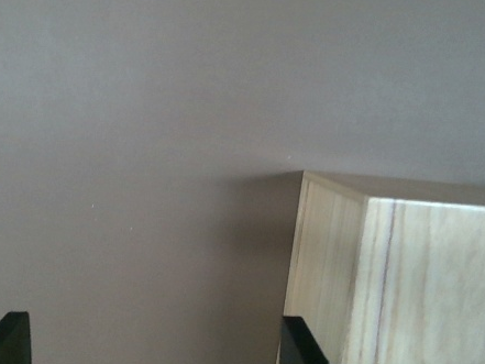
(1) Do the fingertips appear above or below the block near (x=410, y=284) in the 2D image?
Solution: below
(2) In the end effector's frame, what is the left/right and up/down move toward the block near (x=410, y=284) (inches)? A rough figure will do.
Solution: right by 10 and down by 3
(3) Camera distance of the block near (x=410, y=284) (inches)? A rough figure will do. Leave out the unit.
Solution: 18
